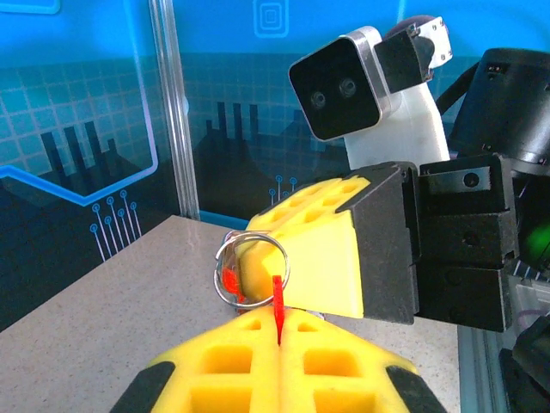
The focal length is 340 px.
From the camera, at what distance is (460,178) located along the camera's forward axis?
5.18 inches

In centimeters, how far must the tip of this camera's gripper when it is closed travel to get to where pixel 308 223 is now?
3.3

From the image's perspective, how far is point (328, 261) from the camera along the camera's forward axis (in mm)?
102

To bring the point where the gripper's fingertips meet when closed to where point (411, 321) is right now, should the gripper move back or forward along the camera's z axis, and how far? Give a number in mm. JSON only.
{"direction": "forward", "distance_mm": 28}

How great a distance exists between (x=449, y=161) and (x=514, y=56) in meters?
0.085

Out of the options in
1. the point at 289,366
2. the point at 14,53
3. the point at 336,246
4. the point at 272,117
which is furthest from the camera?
the point at 272,117

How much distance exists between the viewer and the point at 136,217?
2.615 ft

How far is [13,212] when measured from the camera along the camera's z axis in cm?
55.0

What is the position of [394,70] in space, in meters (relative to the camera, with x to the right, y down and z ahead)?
(0.050, -0.057, 0.139)

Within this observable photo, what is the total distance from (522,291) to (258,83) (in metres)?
0.667

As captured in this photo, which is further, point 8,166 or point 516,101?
point 8,166

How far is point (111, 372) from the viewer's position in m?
0.488

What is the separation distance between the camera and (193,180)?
2.995 feet

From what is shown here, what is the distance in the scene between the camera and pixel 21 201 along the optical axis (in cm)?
56.0

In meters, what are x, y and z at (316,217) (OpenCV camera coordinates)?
(0.014, 0.004, 0.114)

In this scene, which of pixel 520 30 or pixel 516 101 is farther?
pixel 520 30

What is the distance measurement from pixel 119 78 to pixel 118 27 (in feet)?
0.319

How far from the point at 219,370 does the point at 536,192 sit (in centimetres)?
22.9

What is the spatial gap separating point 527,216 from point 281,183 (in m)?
0.615

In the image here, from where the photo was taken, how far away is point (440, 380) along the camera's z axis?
47.0 centimetres

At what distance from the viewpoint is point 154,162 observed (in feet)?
2.685

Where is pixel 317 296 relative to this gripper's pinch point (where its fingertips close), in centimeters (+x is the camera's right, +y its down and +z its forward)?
(1.2, -0.7, 0.9)

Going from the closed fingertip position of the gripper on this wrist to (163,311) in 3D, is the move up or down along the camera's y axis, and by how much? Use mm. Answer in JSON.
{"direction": "down", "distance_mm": 155}

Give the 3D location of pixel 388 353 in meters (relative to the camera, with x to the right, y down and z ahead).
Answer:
(0.023, 0.030, 0.068)

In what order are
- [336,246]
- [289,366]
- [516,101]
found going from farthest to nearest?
[516,101] > [336,246] > [289,366]

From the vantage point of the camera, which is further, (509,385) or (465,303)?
(509,385)

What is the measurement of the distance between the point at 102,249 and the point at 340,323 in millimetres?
523
